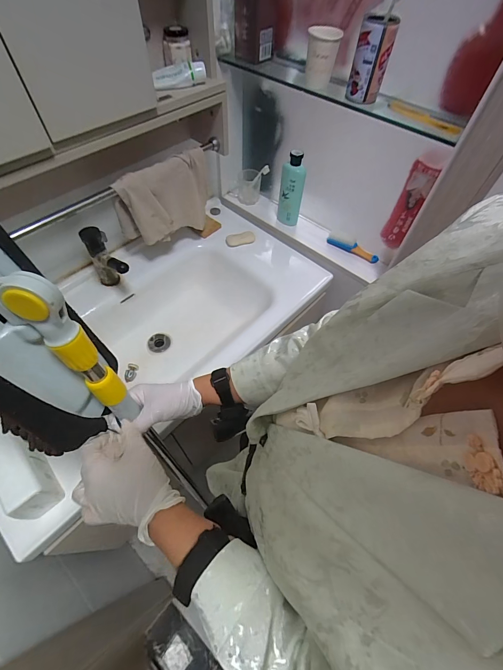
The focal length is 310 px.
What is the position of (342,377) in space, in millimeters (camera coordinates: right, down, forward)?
(79, 37, 265)

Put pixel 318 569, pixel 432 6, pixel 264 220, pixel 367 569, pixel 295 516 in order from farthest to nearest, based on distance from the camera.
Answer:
pixel 264 220
pixel 432 6
pixel 295 516
pixel 318 569
pixel 367 569

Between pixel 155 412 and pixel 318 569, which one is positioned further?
pixel 155 412

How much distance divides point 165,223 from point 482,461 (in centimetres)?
77.4

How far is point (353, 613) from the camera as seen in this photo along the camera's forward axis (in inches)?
6.91

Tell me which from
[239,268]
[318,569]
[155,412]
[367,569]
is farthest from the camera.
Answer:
[239,268]

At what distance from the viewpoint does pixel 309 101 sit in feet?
2.27

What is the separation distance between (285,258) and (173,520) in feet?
2.53

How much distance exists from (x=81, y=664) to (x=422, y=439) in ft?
2.12

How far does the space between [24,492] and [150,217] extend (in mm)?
599

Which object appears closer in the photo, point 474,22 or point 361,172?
point 474,22

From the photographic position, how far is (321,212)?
960 mm

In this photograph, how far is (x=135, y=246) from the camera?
2.898ft

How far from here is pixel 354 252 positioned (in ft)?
2.97

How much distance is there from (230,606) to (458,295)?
323 mm

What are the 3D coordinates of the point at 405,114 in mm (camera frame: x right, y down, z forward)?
(304, -437, 605)

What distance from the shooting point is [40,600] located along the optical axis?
1.878 ft

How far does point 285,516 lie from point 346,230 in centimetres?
95.3

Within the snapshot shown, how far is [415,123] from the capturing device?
586 mm

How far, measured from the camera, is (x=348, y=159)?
85.5cm

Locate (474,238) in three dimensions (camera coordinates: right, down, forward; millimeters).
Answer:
(163, -70, 222)

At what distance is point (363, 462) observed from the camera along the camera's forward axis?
21.3 cm

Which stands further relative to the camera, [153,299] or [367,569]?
[153,299]
